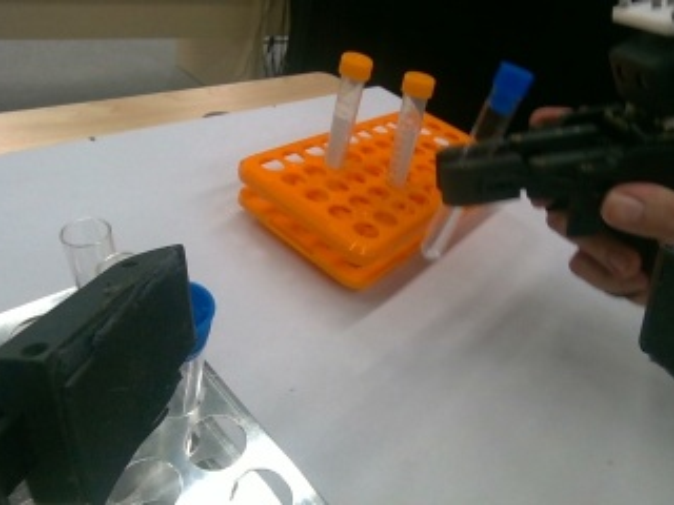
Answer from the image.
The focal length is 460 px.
- more distant: pixel column 597, row 167 or the orange rack at pixel column 344, row 211: orange rack at pixel column 344, row 211
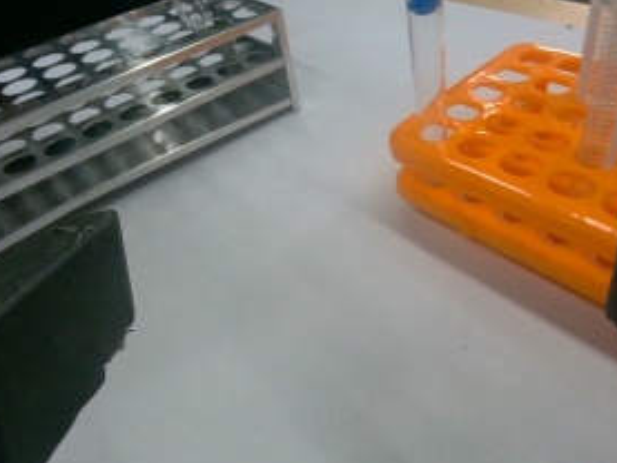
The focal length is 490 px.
- more distant: pixel column 593, row 103 or pixel column 114, row 105: pixel column 114, row 105
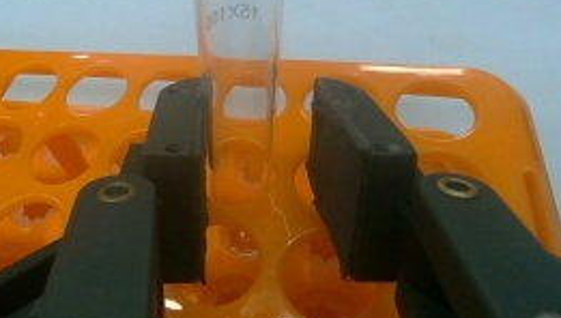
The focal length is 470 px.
- more distant: pixel column 259, row 9 or pixel column 289, row 104: pixel column 289, row 104
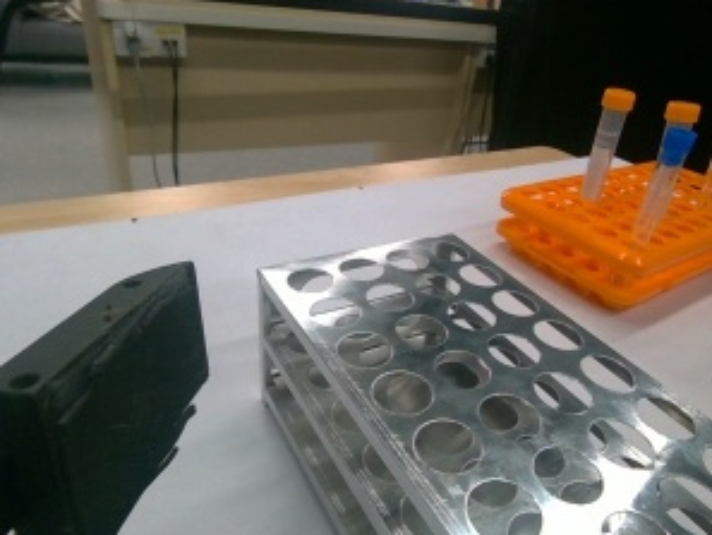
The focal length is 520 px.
- more distant: pixel column 566, row 29 or the capped tubes at pixel column 665, row 164: pixel column 566, row 29
